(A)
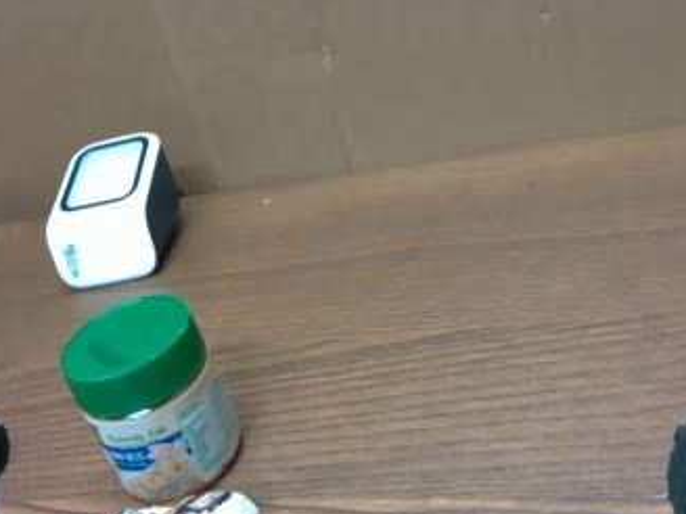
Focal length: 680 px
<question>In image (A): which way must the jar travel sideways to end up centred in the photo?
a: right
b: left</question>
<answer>a</answer>
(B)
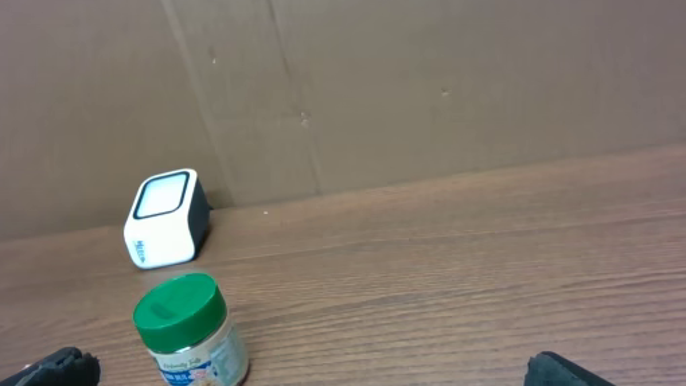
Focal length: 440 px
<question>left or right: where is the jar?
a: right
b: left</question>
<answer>b</answer>
